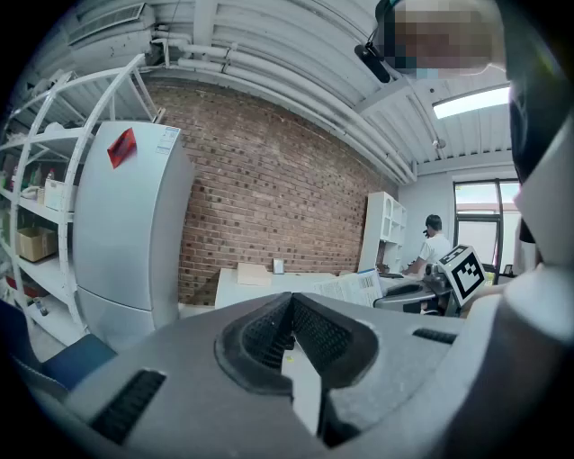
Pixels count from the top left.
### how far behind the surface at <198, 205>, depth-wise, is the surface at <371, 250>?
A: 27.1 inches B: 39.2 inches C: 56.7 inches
A

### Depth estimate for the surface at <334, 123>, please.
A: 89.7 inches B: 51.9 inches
B

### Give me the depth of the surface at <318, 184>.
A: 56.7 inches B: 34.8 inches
A

